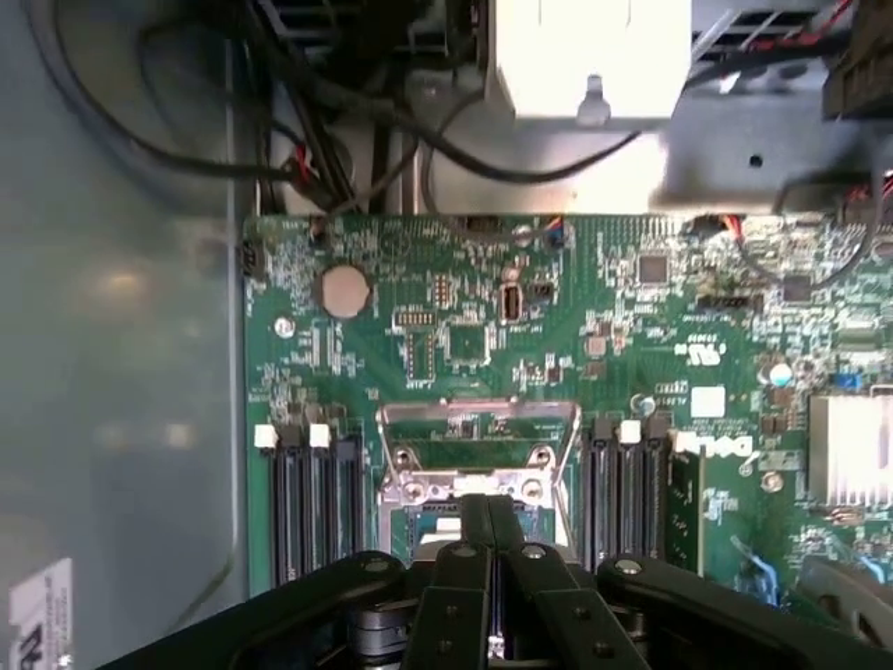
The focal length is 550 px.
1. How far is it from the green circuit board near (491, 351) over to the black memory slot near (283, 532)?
Just about 4.3 in.
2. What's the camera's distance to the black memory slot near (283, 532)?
8.6 in or so.
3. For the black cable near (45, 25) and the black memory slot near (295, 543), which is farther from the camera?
I'd go with the black memory slot.
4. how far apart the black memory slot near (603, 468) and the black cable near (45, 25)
roughly 8.4 in
